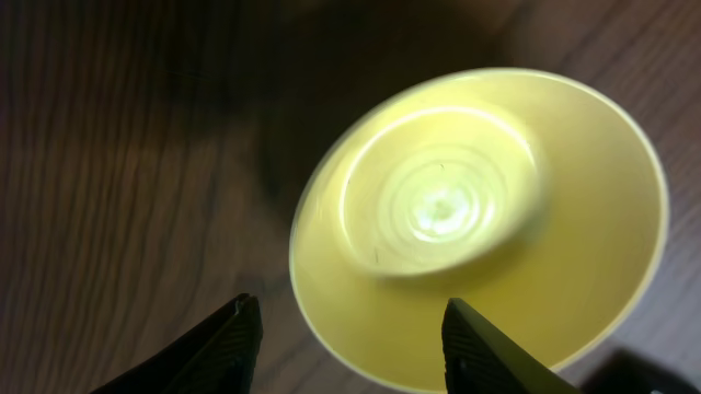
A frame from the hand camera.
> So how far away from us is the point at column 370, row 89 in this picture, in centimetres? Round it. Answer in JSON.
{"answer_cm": 14}
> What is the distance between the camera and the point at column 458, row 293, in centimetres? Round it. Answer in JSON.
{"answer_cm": 16}
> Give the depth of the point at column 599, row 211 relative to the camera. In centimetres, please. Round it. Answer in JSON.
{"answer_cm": 13}
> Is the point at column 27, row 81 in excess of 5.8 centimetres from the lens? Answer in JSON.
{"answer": true}
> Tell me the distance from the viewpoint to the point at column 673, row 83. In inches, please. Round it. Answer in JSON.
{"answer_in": 5}
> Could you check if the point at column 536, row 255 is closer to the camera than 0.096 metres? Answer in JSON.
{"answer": false}
